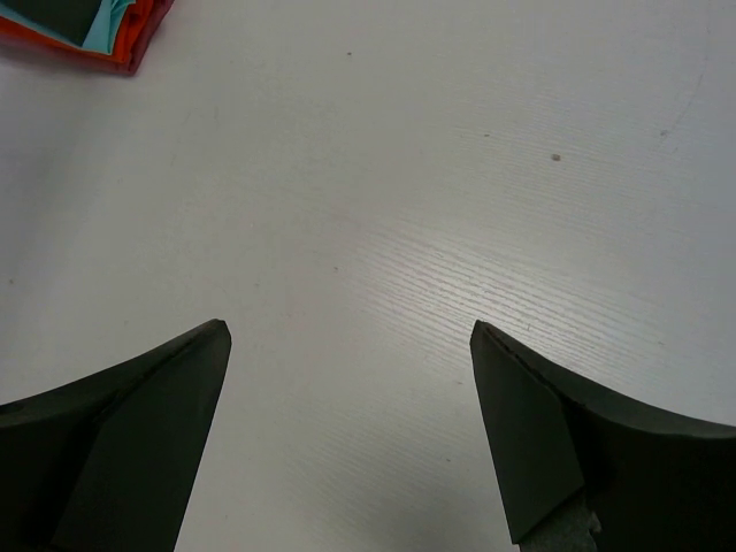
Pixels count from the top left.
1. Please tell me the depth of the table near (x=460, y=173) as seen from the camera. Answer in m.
0.352 meters
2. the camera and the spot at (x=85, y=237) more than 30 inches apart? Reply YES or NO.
NO
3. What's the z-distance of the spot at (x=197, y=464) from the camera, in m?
0.126 meters
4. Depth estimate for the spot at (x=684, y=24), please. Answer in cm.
32.9 centimeters
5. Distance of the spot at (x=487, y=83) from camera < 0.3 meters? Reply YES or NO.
NO
